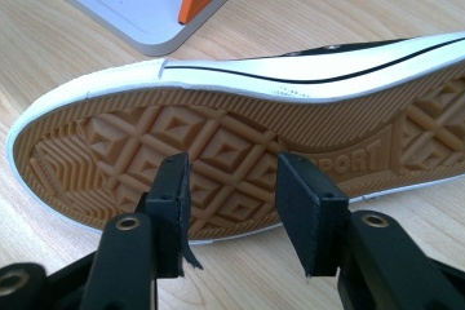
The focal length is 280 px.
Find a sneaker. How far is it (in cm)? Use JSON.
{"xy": [368, 106], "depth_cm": 11.6}
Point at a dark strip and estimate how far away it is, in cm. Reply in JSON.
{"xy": [424, 51], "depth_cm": 11.7}
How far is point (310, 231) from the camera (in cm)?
7.5
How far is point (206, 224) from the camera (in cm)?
14.1
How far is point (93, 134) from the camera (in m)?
0.117
